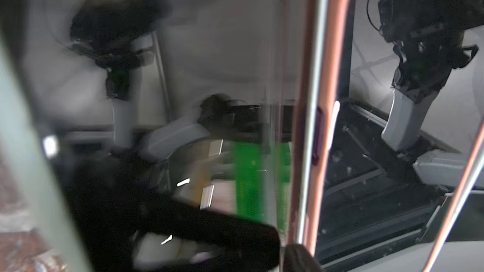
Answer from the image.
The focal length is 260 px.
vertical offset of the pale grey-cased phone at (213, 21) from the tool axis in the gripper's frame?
up 7.6 centimetres
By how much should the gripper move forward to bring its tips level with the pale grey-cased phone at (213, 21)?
1.4 centimetres
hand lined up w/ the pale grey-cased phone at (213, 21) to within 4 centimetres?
nope
